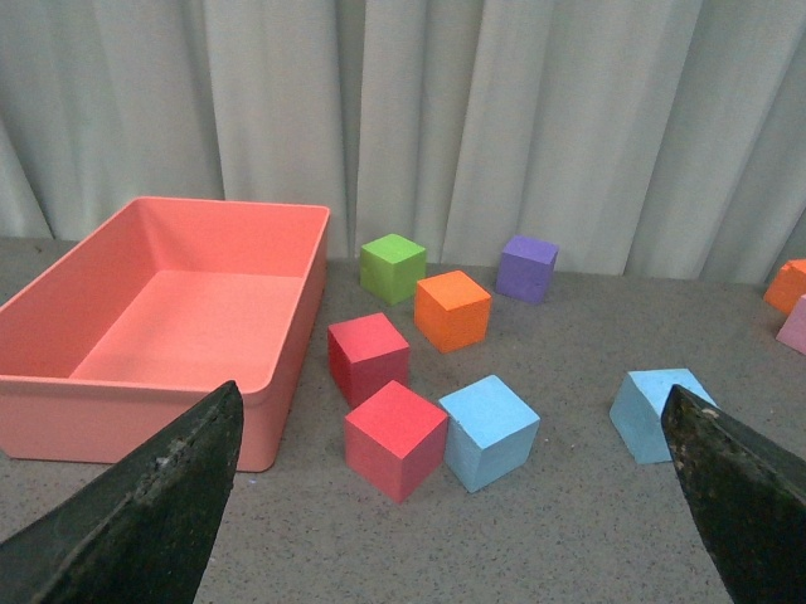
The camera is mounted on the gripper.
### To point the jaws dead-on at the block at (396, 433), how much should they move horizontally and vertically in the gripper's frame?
1.5 cm left, 20.8 cm down

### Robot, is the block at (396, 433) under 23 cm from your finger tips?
nope

